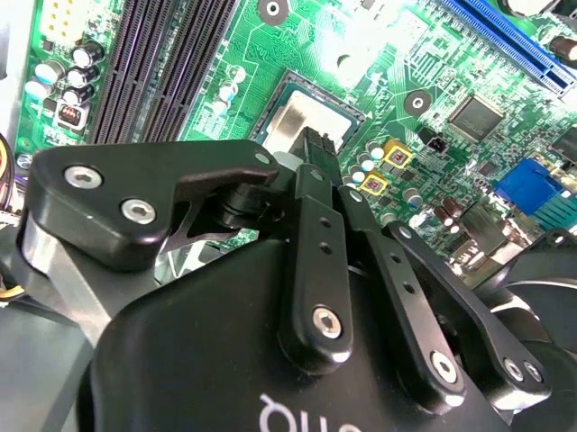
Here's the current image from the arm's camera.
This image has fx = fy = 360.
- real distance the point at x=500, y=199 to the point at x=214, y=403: 19.3 cm
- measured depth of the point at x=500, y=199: 19.2 cm
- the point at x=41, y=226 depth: 7.1 cm
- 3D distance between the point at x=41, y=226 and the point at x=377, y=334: 7.5 cm
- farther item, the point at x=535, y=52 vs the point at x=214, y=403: The point at x=535, y=52
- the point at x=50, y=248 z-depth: 7.2 cm
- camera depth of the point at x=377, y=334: 8.1 cm
